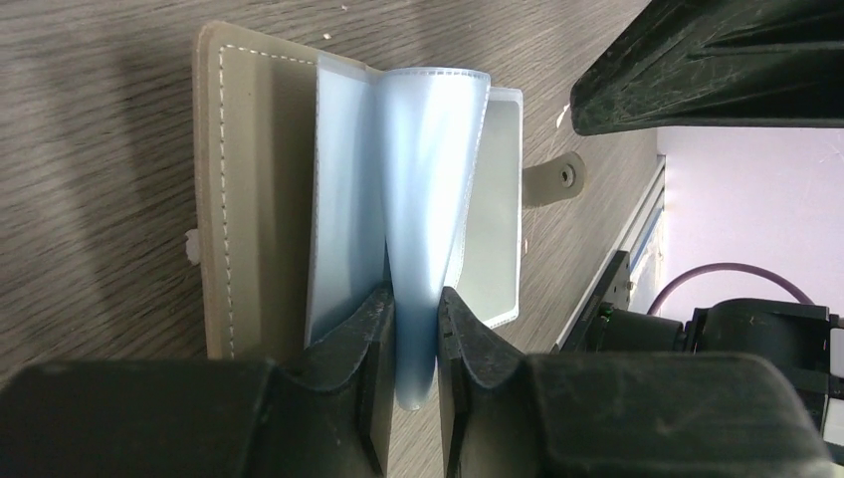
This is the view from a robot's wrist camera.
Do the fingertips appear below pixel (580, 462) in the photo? No.
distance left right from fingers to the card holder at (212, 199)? Just about 4.1 cm left.
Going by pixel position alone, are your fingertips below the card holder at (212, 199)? Yes.
